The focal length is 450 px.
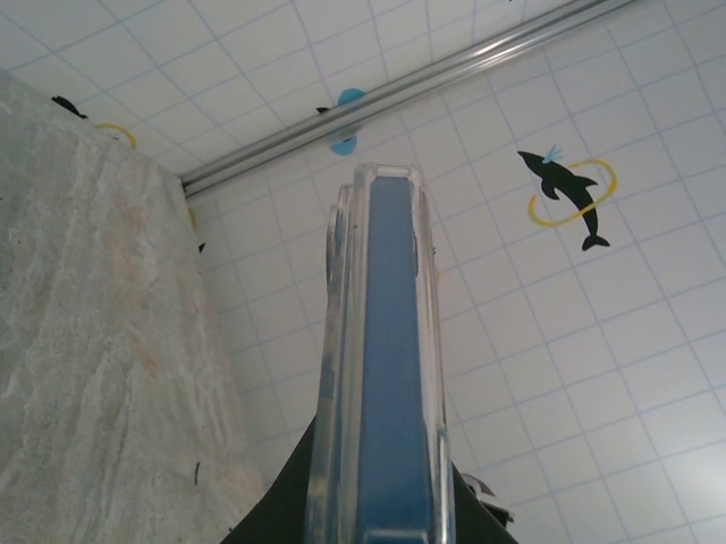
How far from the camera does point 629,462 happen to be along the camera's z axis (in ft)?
1.959

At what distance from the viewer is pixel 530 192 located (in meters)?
0.672

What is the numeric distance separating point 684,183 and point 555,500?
486mm

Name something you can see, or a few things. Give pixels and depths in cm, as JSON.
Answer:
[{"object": "cased phone", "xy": [380, 363], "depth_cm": 5.6}]

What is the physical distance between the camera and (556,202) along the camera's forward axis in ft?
2.175

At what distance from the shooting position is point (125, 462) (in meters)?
0.398

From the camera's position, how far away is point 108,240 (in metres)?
0.489

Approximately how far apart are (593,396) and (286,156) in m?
0.598

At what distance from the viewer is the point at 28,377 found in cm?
34.0

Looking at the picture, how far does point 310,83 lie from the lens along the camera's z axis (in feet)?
2.127

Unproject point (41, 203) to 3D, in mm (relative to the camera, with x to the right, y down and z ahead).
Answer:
(-304, -67, 417)

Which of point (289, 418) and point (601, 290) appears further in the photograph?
point (289, 418)

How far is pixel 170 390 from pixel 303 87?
0.452 m

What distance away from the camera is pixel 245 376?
28.21 inches

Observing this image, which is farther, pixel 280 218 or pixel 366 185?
pixel 280 218

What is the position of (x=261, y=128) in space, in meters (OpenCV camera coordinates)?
(-0.161, -0.234, 0.713)

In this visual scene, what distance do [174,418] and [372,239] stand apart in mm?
494

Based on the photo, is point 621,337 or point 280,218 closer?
point 621,337
